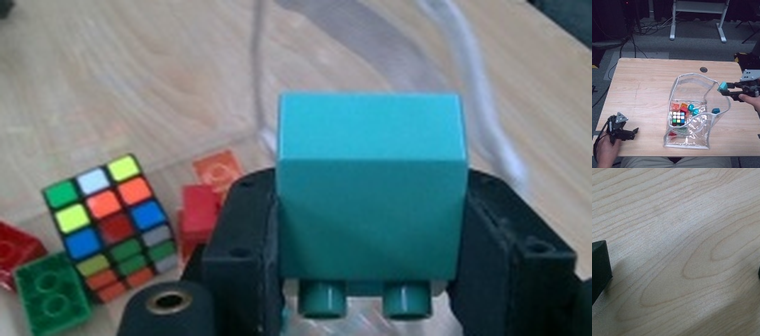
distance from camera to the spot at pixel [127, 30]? 469 mm
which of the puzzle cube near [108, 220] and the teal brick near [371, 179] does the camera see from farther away The puzzle cube
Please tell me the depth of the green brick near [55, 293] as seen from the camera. 306 mm
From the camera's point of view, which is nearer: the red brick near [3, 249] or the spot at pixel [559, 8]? The red brick near [3, 249]
